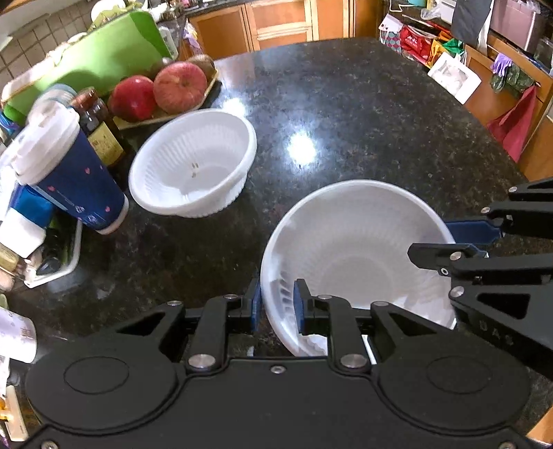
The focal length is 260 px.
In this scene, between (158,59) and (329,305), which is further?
(158,59)

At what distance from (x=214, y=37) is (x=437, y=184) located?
7.852 ft

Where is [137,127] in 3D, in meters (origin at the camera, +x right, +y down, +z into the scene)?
(-0.236, -0.163, 0.360)

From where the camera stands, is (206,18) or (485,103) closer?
(485,103)

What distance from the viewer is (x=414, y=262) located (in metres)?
0.15

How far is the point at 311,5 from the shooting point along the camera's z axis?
171.8 centimetres

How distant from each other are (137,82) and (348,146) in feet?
1.06

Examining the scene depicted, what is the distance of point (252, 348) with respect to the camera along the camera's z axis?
0.19 metres

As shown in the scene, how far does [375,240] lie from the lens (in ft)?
0.59

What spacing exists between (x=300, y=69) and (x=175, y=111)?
225 millimetres

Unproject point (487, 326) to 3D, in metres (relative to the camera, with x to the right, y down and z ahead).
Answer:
(0.083, 0.041, 0.072)

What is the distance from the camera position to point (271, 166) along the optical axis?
0.28m

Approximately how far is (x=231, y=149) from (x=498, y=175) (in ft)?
1.11

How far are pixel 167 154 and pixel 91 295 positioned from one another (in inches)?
7.14

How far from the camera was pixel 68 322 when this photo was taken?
20.9 centimetres

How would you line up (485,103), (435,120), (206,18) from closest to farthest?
(435,120) → (485,103) → (206,18)

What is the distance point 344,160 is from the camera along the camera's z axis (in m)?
0.28

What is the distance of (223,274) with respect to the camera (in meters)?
0.22

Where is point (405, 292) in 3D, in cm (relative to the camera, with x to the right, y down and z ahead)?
(9.1, 4.8, 16.7)

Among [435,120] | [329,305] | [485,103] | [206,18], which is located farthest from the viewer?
[206,18]

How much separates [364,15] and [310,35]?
630mm

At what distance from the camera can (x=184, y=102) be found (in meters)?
0.31

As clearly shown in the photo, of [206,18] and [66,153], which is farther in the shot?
[206,18]
